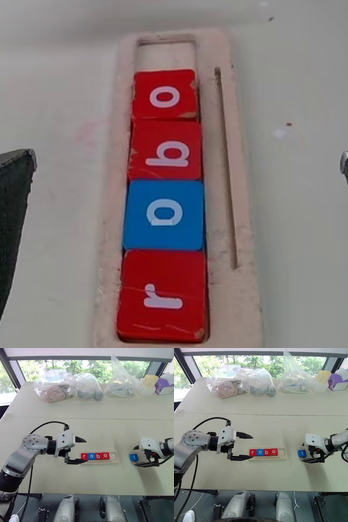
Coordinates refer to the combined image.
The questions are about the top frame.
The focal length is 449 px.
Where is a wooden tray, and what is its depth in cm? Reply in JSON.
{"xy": [226, 312], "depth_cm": 15.2}
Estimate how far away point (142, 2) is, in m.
0.265
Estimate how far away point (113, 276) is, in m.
0.162
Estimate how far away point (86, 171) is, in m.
0.196
